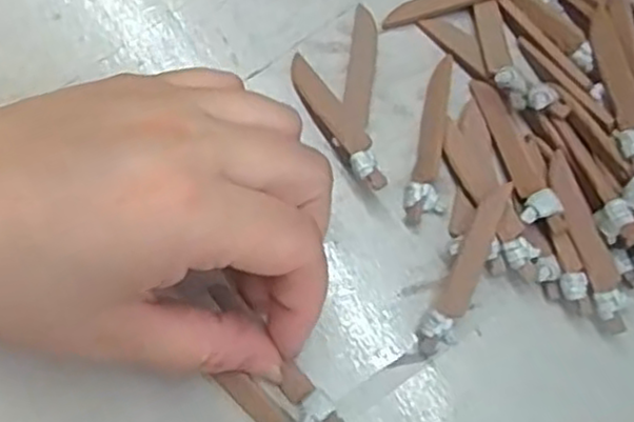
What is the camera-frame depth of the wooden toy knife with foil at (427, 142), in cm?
25.4
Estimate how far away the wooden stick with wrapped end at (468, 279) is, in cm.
23.9
